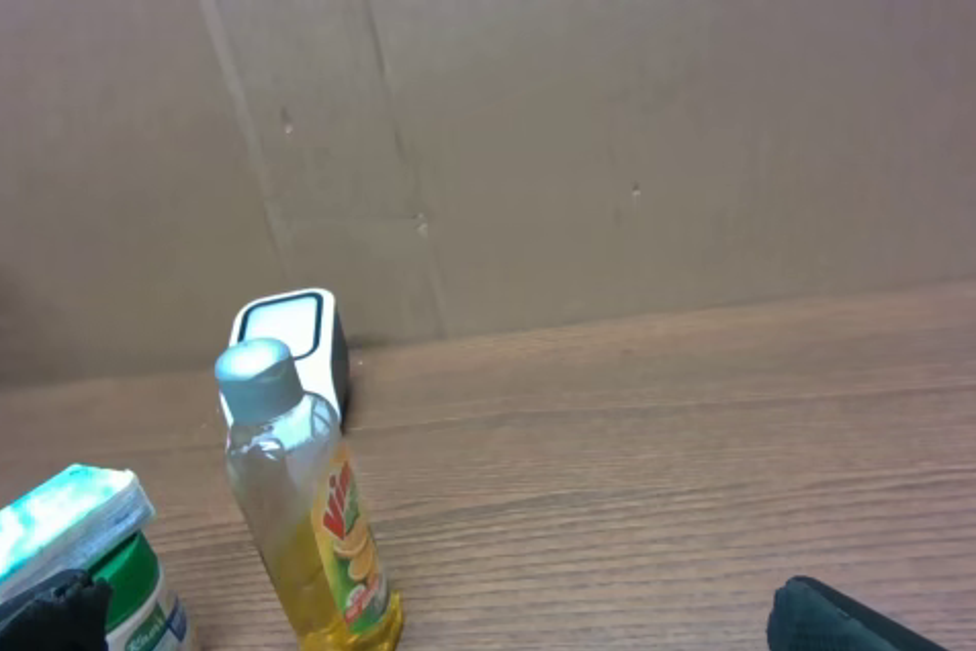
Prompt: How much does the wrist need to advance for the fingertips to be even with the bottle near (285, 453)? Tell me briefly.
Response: The bottle near (285, 453): 151mm.

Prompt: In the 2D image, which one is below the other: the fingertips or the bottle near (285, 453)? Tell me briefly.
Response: In the 2D image, the fingertips are below the bottle near (285, 453).

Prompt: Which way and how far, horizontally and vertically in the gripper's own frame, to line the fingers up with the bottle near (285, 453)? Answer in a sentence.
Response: It's 67mm left and 68mm down.

